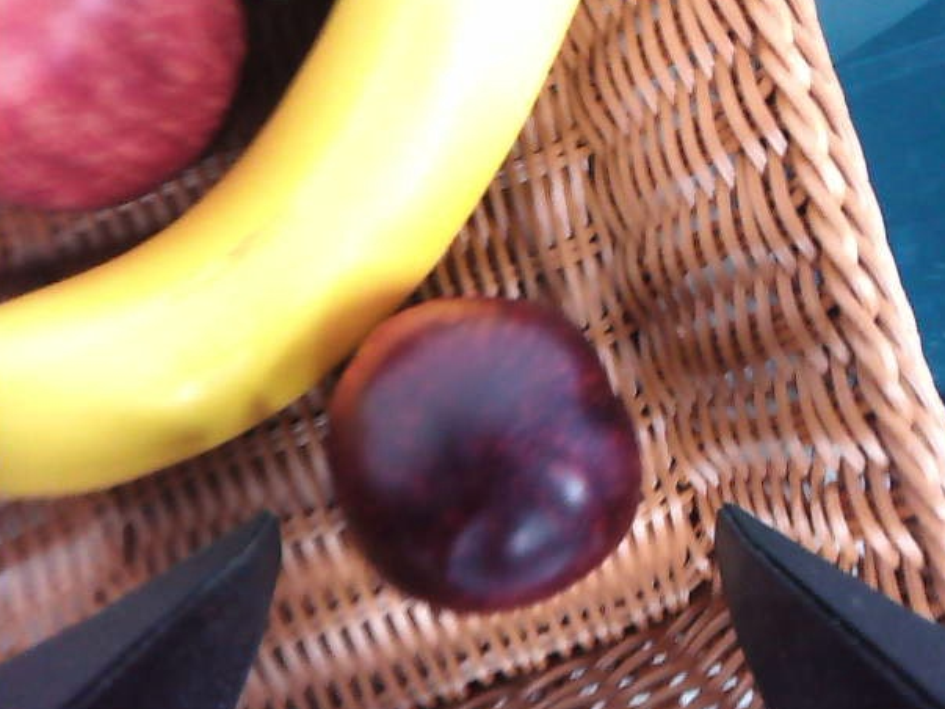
If I want a cropped picture showing the plum without the yellow banana, should I cut from the right or left side? Format: JSON
Answer:
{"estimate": "left"}
Which way could the plum slide in the image and risk hitting the yellow banana, left or right? Format: JSON
Answer:
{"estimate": "left"}
Within the frame, could more equal-width items be lined up side by side to the left of the red apple than to its right? Format: JSON
Answer:
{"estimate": "no"}
Suppose the image is mirrored top-to-bottom; is the red apple then positioned higher in it than the yellow banana? Format: JSON
Answer:
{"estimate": "no"}
If a vertical line through the gripper splits the frame and I delete the piece lacking the red apple, is it the left or right piece that gets deleted? Format: JSON
Answer:
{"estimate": "right"}
